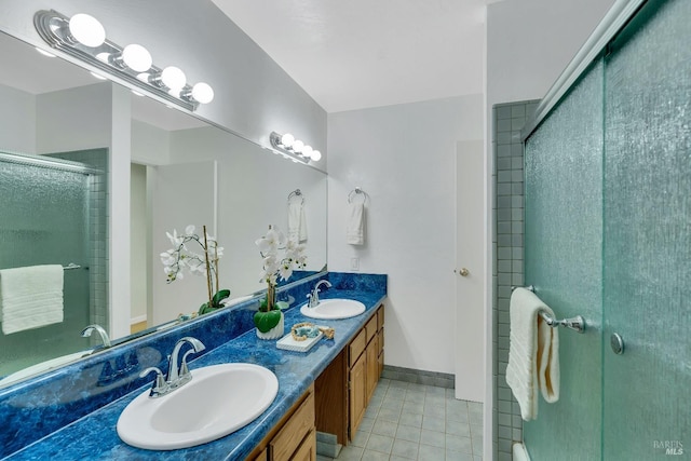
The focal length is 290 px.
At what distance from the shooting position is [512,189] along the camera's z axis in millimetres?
1503

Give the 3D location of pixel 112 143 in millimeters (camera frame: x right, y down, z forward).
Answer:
(-847, -319, 1050)

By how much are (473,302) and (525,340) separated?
137 centimetres

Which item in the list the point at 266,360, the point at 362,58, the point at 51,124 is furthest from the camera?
the point at 362,58

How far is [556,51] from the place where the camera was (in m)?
1.42

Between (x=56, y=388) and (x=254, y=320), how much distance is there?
29.3 inches

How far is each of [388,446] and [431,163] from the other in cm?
211

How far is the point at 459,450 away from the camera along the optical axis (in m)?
1.80

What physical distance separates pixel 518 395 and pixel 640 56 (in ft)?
3.38

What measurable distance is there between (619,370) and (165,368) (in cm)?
142

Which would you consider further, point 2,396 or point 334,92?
point 334,92

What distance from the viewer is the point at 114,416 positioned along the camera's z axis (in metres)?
0.86

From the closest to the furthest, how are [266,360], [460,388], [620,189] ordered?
[620,189] < [266,360] < [460,388]

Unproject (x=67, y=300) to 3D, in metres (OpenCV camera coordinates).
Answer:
(-0.89, 0.22, 0.92)

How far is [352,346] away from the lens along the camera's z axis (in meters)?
1.78

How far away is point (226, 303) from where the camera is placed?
1511 millimetres

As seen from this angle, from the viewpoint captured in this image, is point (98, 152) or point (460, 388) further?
point (460, 388)

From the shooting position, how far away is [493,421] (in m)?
1.52

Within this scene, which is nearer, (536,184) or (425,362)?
(536,184)

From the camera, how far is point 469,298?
90.3 inches

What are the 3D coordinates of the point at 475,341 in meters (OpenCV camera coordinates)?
(1.03, 0.88, 2.27)

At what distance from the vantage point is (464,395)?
232cm

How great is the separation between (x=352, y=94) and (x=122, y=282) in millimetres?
2107
